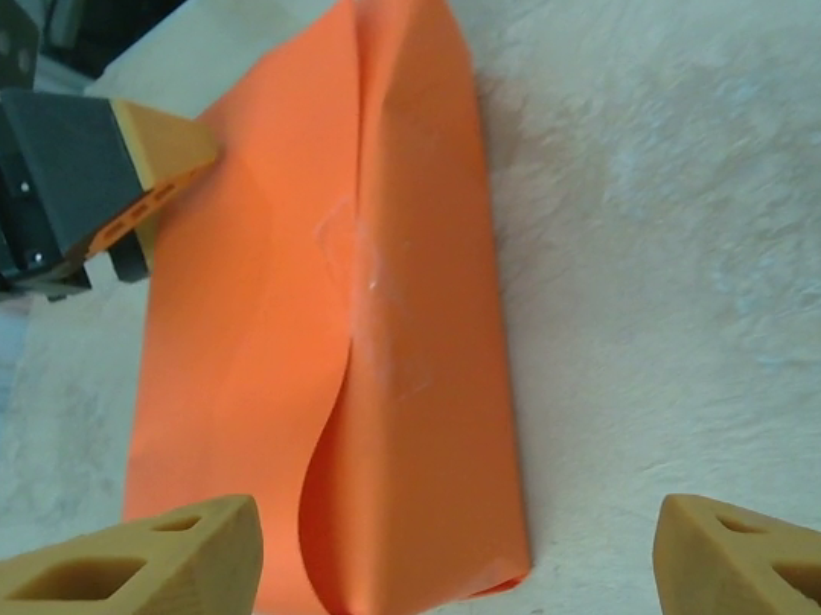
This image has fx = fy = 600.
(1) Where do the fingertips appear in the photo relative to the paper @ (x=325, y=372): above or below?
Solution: below
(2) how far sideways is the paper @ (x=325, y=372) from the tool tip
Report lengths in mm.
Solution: left by 39
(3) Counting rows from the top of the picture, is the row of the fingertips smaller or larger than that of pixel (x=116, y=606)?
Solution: smaller
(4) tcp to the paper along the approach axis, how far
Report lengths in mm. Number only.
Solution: 76
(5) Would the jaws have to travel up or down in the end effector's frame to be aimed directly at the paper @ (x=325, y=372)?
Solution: down
